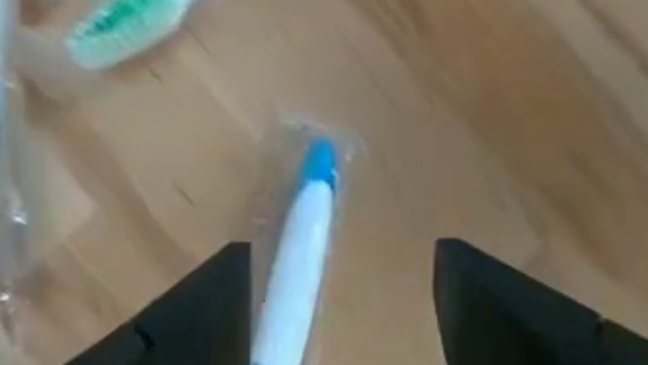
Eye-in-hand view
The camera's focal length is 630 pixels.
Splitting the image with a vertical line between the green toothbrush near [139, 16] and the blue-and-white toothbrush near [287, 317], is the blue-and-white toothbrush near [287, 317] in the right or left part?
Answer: right
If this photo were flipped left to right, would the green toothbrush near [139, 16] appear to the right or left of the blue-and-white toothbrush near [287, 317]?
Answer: right
